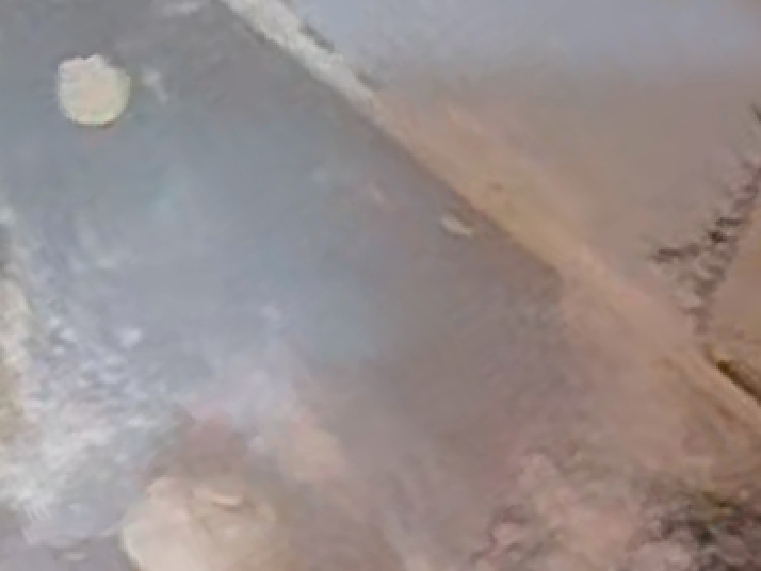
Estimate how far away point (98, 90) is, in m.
0.59
